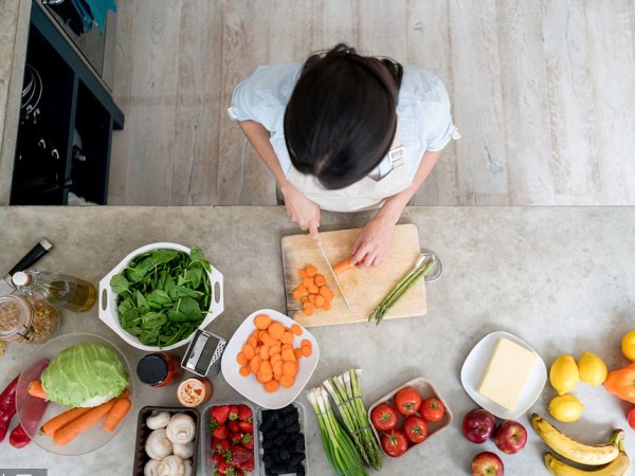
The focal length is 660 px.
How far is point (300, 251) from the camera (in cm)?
164.6
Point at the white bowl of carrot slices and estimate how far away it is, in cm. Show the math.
Position in the image: (270, 359)
Endpoints: (249, 399), (290, 318)
Apparent size = √((290 − 249)² + (399 − 318)²) = 91 px
True size ≈ 21.0 cm
Depth = focal length × true size ÷ apparent size = 660 × 21.0 ÷ 91 = 152.3 cm
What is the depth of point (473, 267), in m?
1.633
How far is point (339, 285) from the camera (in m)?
1.622
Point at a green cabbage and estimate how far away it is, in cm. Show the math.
Position in the image: (85, 376)
Endpoints: (42, 382), (125, 369)
Apparent size = √((125 − 42)² + (382 − 369)²) = 84 px
True size ≈ 18.2 cm
Depth = focal length × true size ÷ apparent size = 660 × 18.2 ÷ 84 = 143.0 cm
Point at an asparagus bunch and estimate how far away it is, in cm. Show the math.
Position in the image: (355, 415)
Endpoints: (340, 376), (378, 470)
Apparent size = √((378 − 340)² + (470 − 376)²) = 101 px
True size ≈ 24.0 cm
Depth = focal length × true size ÷ apparent size = 660 × 24.0 ÷ 101 = 156.8 cm
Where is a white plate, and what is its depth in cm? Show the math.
Position in the image: (251, 380)
Endpoints: (222, 353), (310, 377)
Apparent size = √((310 − 222)² + (377 − 353)²) = 91 px
True size ≈ 21.1 cm
Depth = focal length × true size ÷ apparent size = 660 × 21.1 ÷ 91 = 153.0 cm
